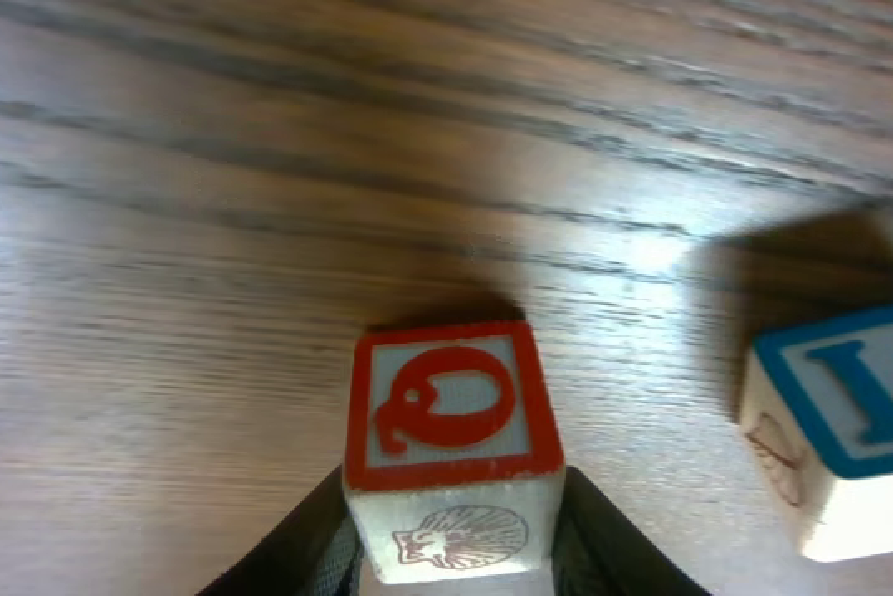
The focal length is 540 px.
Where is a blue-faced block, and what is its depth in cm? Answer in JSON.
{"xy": [867, 382], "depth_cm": 8.6}
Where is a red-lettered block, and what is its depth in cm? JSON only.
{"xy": [453, 454], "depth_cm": 7.5}
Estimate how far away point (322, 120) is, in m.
0.067
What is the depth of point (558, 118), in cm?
7.0
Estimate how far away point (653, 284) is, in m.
0.090
